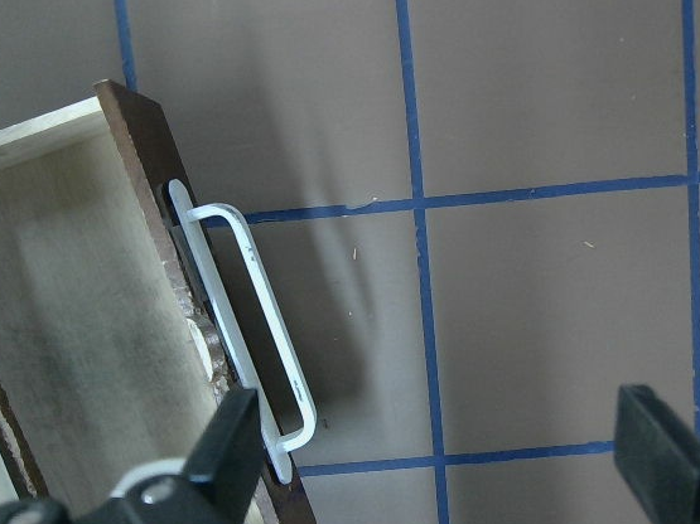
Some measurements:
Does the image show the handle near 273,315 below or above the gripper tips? Above.
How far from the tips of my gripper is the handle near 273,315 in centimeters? 22.3cm.
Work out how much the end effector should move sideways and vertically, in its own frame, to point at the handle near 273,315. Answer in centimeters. Left: 9.1cm, down: 3.9cm.
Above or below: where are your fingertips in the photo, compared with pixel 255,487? Above.
